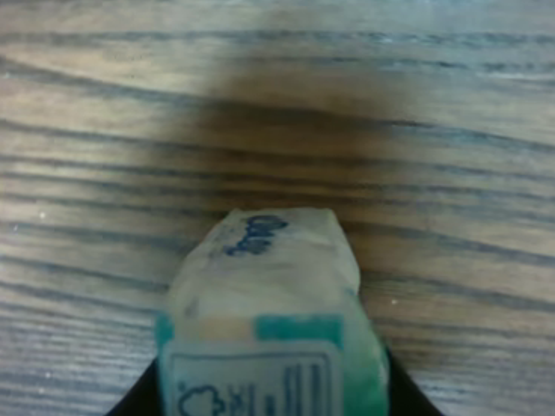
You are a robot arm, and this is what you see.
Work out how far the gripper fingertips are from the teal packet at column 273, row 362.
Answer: 3.7 cm
